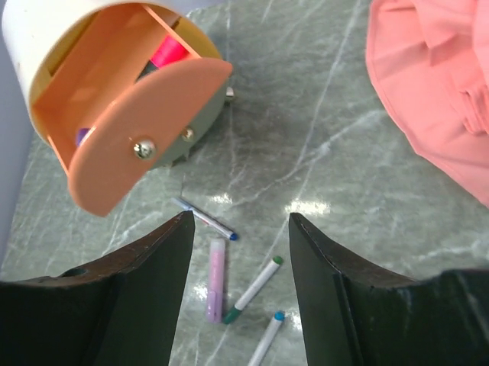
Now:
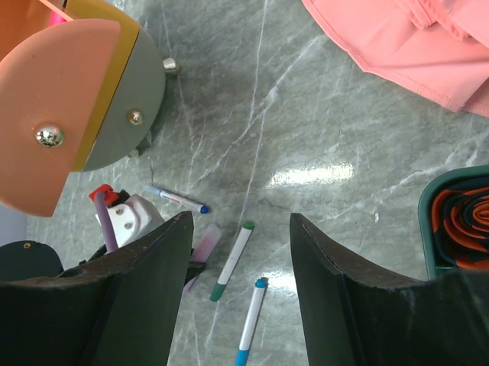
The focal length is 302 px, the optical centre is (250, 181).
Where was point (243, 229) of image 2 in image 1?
[272, 263]
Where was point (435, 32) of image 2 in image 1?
[481, 139]
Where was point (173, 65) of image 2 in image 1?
[232, 94]
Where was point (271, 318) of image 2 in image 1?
[282, 350]
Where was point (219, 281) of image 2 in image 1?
[236, 306]
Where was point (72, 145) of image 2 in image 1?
[152, 158]
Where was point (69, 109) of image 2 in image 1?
[166, 128]
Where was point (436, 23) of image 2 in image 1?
[485, 133]
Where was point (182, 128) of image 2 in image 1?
[225, 153]
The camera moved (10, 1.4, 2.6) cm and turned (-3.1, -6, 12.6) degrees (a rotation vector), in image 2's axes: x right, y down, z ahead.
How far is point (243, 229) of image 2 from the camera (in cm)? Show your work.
In image 1: (272, 263)
Lens distortion: small
Without the rotation = (272, 263) rotated by (3.1, 6, -12.6) degrees = (319, 237)
Disparity in x = 319 - 243 = 76 px
Pixels from centre = 319 - 250 = 69 px
Depth = (focal length · move right - pixels from centre · move ahead) / disparity = (302 · 10 - 69 · 2.6) / 76 = (3020 - 179.4) / 76 = 2840.6 / 76 = 37.4 cm
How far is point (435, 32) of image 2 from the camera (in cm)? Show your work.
In image 1: (481, 139)
Lens distortion: small
Without the rotation = (481, 139) rotated by (3.1, 6, -12.6) degrees = (521, 59)
Disparity in x = 521 - 435 = 86 px
Pixels from centre = 521 - 250 = 271 px
Depth = (focal length · move right - pixels from centre · move ahead) / disparity = (302 · 10 - 271 · 2.6) / 86 = (3020 - 704.6) / 86 = 2315.4 / 86 = 26.9 cm
